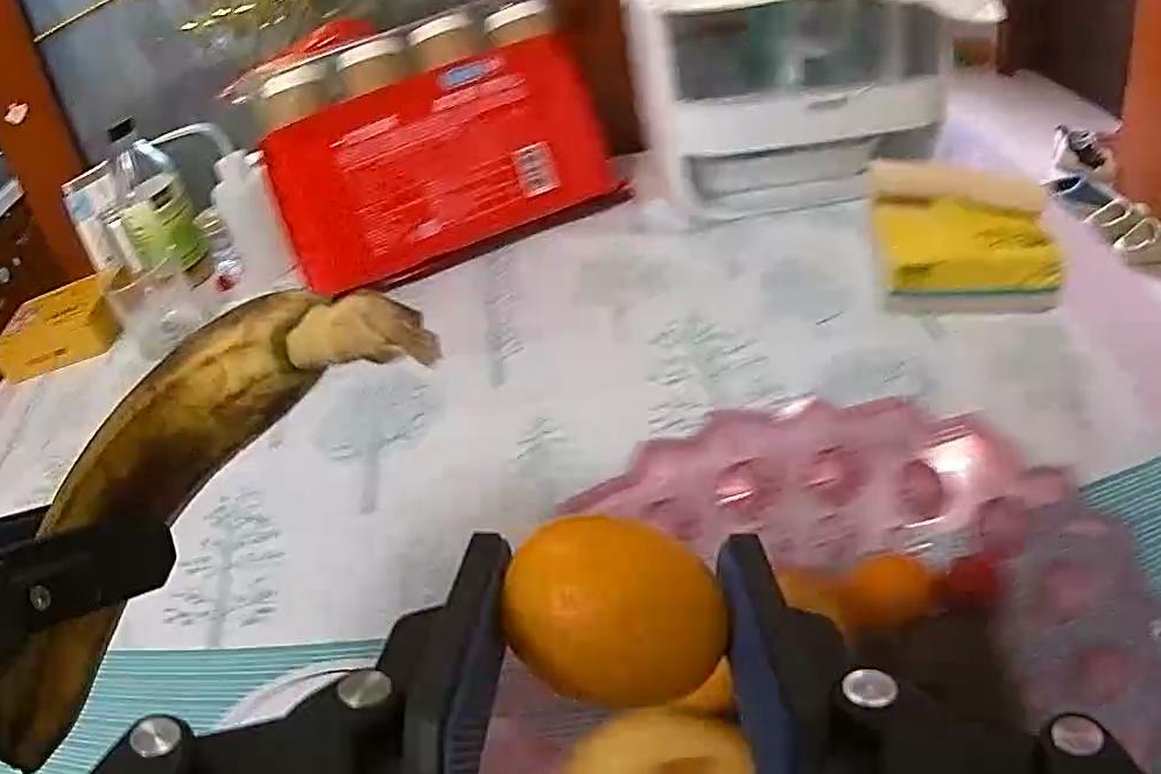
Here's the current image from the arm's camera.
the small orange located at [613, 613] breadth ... 35 mm.
